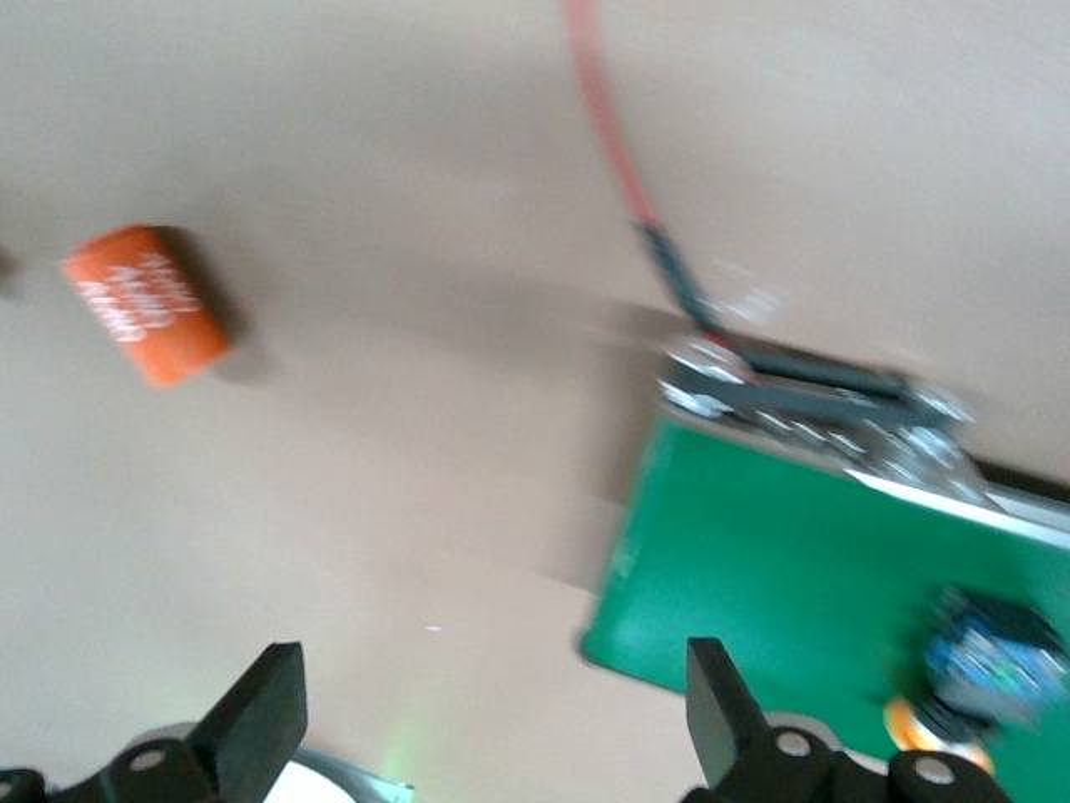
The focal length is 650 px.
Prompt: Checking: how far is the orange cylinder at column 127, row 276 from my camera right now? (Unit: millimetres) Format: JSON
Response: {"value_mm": 331}

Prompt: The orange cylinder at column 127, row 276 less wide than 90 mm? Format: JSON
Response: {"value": true}

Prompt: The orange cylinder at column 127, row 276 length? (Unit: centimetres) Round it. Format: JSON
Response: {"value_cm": 8}

